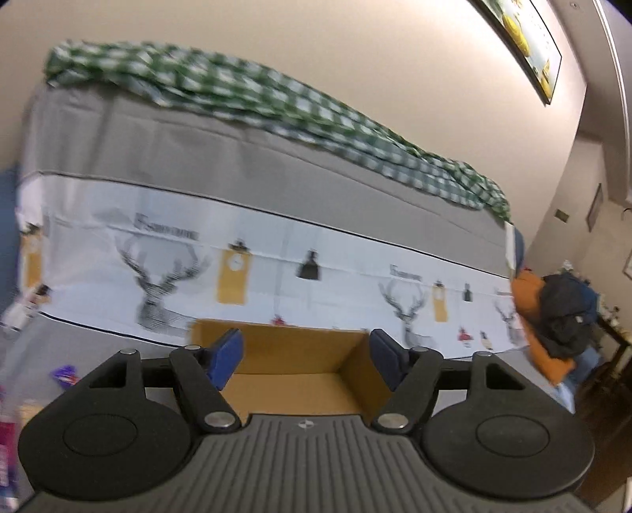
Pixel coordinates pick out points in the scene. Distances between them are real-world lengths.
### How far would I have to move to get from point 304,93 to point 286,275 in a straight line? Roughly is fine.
The direct distance between point 304,93 and point 286,275 works out to 18 inches.

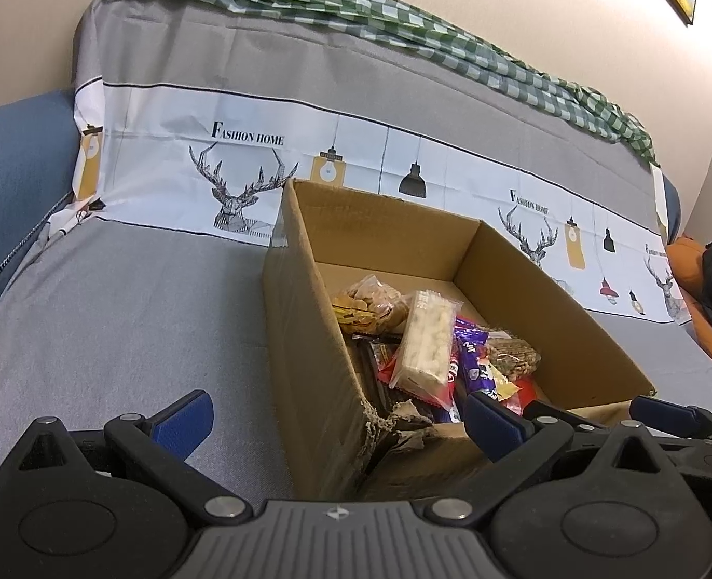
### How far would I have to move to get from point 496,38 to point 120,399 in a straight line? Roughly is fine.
The direct distance between point 496,38 and point 120,399 works out to 44 inches.

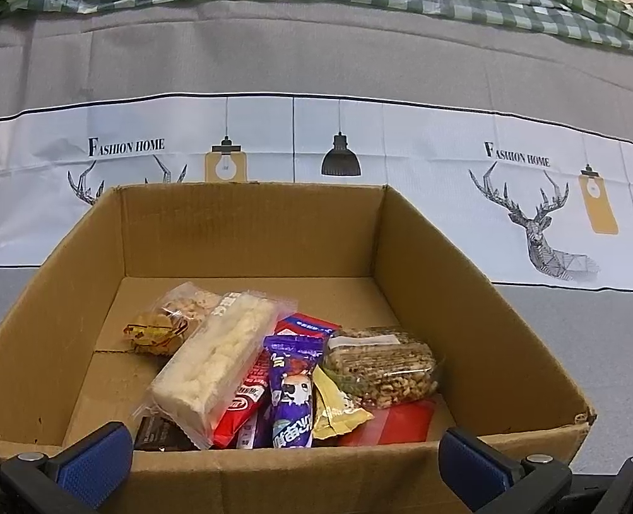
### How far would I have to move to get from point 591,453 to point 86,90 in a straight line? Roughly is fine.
The direct distance between point 591,453 and point 86,90 works out to 31 inches.

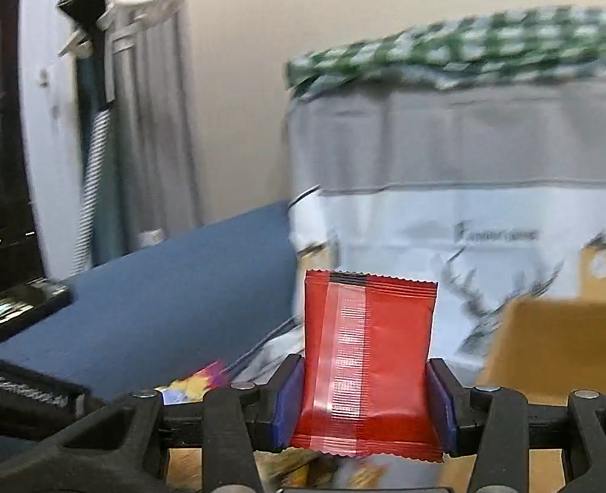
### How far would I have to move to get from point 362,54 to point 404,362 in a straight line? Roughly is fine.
The direct distance between point 362,54 and point 404,362 works out to 25 inches.

